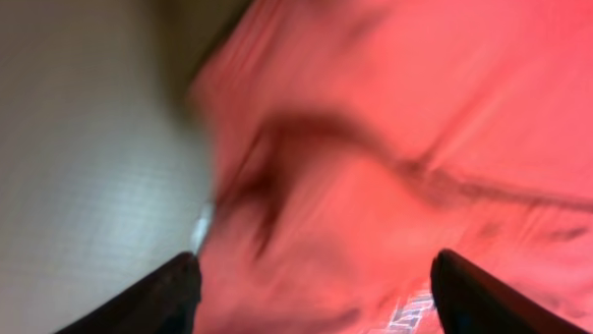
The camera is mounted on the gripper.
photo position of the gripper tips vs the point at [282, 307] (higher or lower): Higher.
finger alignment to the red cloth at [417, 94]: Right: 6.9 centimeters, up: 0.8 centimeters.
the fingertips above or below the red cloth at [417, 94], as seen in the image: Below.
